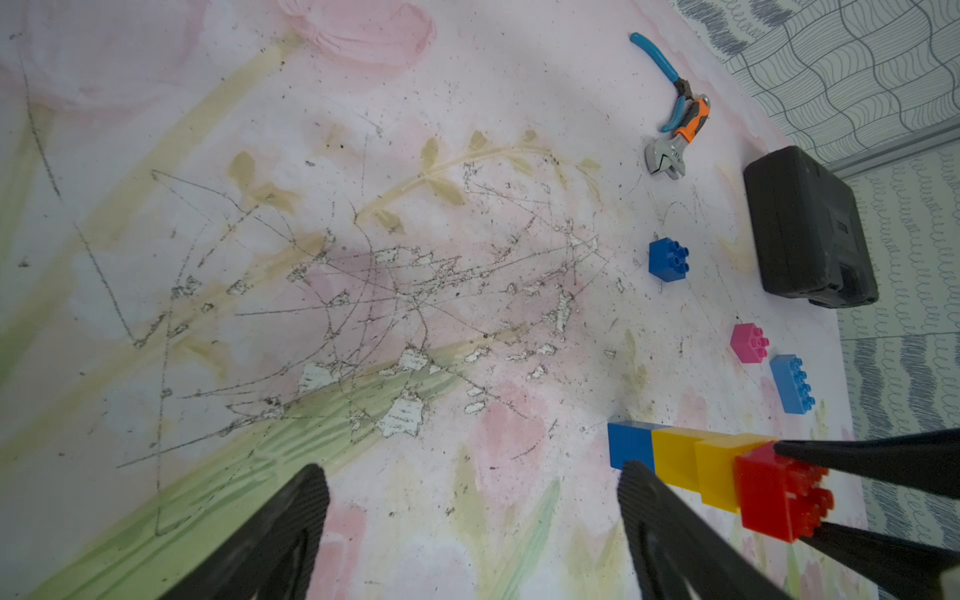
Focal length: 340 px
Operator: Which is more near to the fingers, the part-built spoon or the blue square brick at (667, 260)?
Robot: part-built spoon
Operator: How far from the camera would you say the pink brick at (749, 342) is? Give it in mm. A rough figure will do. Leave out the unit.
Robot: 385
Operator: How far must the arm move sideways so the gripper is aligned with the pink brick at (749, 342)? Give it in mm. A rough figure will do. Leave out the unit. Use signs: + is right.
Robot: +317
